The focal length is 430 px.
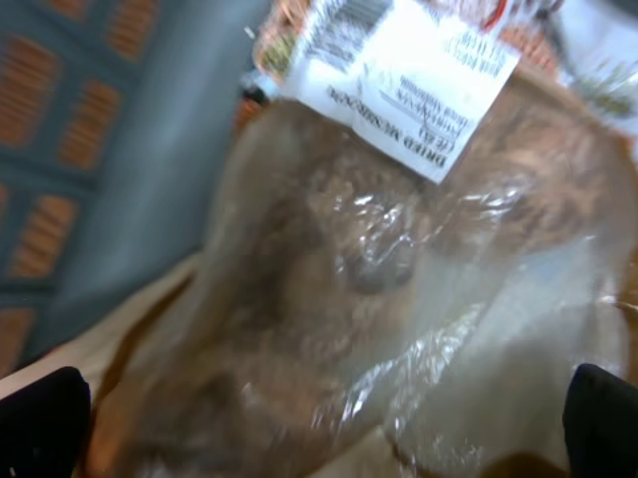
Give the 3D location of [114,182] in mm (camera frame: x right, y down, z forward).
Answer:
(-67, -18, 139)

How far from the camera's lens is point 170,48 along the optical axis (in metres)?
0.135

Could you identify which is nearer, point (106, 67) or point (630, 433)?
point (630, 433)

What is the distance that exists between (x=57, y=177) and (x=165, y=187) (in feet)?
0.103

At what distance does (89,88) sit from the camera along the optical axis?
4.84 inches

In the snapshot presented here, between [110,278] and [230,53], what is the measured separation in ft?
0.277

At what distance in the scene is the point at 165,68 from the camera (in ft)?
0.448

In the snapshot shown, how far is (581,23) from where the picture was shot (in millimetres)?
108

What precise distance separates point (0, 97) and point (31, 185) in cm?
2.5

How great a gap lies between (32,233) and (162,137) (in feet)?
0.159

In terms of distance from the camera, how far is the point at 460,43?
0.101 metres

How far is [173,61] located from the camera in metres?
0.137

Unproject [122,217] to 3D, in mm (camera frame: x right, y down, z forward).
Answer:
(-65, -7, 142)

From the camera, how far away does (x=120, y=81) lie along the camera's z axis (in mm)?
130

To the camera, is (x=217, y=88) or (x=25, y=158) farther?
(x=217, y=88)

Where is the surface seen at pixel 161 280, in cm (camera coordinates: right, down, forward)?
(-5.1, 1.4, 14.0)

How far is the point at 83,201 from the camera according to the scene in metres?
0.135

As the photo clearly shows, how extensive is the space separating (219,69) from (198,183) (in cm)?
3.8

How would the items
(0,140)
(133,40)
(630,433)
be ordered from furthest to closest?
(133,40)
(0,140)
(630,433)

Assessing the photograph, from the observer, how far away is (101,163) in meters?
0.135

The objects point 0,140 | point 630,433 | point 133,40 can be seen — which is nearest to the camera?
point 630,433

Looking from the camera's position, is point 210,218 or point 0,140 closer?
point 0,140
